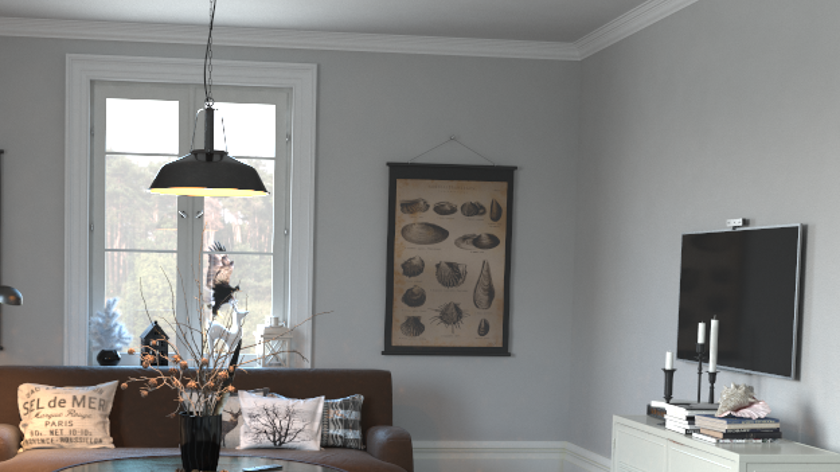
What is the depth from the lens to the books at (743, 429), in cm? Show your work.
Edge pixels: (697, 428), (779, 428)
Actual size across the line of sight ~ 30.5 cm
Size in pixels = 779 - 697 = 82 px
Focal length ~ 1190 px
Depth = focal length * actual size / size in pixels = 1190 * 30.5 / 82 = 442.6 cm
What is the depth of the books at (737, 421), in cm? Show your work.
Edge pixels: (696, 422), (779, 422)
Actual size across the line of sight ~ 30.9 cm
Size in pixels = 779 - 696 = 83 px
Depth = focal length * actual size / size in pixels = 1190 * 30.9 / 83 = 443.0 cm
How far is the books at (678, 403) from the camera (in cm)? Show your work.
Edge pixels: (648, 402), (715, 405)
Actual size across the line of sight ~ 28.4 cm
Size in pixels = sqrt((715 - 648)**2 + (405 - 402)**2) = 67 px
Depth = focal length * actual size / size in pixels = 1190 * 28.4 / 67 = 504.4 cm
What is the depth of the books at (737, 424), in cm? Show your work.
Edge pixels: (696, 423), (779, 425)
Actual size across the line of sight ~ 30.9 cm
Size in pixels = sqrt((779 - 696)**2 + (425 - 423)**2) = 83 px
Depth = focal length * actual size / size in pixels = 1190 * 30.9 / 83 = 443.0 cm
